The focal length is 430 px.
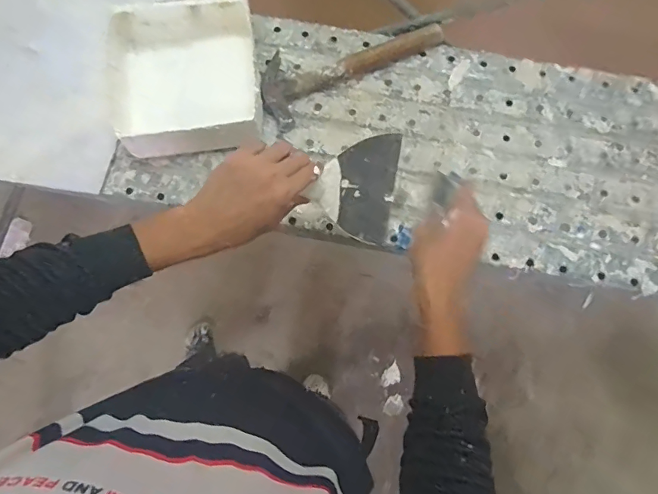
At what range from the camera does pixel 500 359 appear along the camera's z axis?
5.044 feet

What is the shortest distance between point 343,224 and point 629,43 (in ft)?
2.404

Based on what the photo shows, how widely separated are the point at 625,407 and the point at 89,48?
178.9 centimetres

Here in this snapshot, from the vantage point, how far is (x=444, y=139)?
71.4 cm

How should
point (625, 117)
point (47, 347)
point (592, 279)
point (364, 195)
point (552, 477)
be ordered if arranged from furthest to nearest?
point (47, 347) > point (552, 477) > point (625, 117) > point (592, 279) > point (364, 195)

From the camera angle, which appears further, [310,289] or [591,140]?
[310,289]

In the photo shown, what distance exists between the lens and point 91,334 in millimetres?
1581

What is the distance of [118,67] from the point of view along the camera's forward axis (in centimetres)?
68.8

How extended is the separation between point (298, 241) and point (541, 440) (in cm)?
108.1

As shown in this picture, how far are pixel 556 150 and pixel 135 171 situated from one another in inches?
26.79

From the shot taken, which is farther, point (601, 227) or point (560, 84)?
point (560, 84)

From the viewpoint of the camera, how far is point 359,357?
1.549 meters

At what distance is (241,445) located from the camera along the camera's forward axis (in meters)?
0.365

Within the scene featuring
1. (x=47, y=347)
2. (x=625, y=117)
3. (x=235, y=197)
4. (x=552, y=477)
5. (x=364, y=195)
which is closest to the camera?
(x=235, y=197)

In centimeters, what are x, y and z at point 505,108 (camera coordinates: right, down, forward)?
(29.6, -23.2, 72.3)

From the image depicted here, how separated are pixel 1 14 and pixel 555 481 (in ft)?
6.159

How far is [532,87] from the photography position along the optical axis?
28.75 inches

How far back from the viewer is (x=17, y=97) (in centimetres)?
72.5

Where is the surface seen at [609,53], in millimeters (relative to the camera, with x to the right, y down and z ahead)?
(551, -381, 850)

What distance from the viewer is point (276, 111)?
0.697m

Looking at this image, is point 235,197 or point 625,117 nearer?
point 235,197

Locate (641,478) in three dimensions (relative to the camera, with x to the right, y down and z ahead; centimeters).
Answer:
(101.3, 75.1, 140.1)

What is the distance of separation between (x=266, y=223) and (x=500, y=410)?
136.3 centimetres
